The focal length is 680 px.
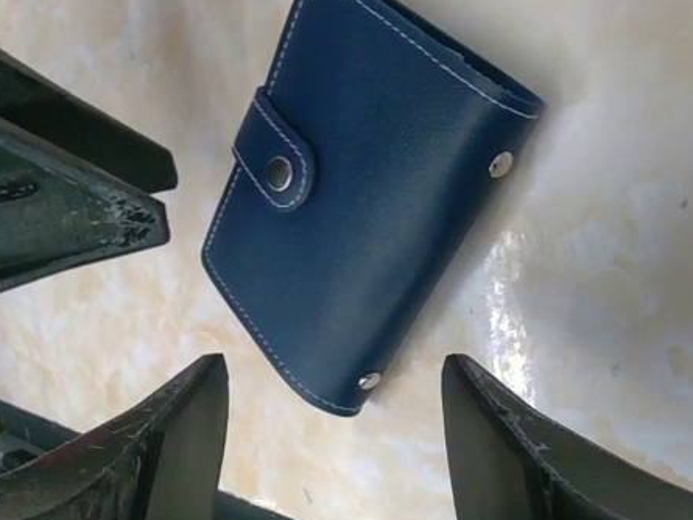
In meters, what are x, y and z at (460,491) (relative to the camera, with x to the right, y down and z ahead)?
(0.022, 0.044, 0.126)

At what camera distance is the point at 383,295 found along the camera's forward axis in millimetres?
175

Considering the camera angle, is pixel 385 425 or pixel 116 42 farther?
pixel 116 42

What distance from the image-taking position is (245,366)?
248 millimetres

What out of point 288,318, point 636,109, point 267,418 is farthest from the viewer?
point 267,418

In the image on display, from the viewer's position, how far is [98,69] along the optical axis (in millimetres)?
294

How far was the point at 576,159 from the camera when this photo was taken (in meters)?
0.152

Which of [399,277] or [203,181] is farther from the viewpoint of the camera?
[203,181]

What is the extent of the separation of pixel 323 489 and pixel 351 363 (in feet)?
0.210

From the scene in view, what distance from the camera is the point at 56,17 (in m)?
0.315

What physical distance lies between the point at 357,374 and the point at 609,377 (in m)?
0.067

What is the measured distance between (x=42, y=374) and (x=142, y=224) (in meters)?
0.244

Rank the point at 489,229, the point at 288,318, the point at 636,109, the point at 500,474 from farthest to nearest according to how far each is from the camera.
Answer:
1. the point at 288,318
2. the point at 489,229
3. the point at 636,109
4. the point at 500,474

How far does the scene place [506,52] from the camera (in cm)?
16.1

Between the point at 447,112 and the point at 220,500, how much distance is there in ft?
0.636

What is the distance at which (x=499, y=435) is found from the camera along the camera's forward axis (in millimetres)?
97

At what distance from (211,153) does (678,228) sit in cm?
16.3

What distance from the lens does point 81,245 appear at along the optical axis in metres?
0.180

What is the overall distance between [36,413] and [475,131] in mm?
346

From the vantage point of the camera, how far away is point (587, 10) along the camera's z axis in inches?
5.77

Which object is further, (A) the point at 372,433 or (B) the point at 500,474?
(A) the point at 372,433

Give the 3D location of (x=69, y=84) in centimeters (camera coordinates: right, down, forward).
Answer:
(-12.9, -8.2, 31.6)

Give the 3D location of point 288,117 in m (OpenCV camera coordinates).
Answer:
(-0.016, -0.040, 0.189)
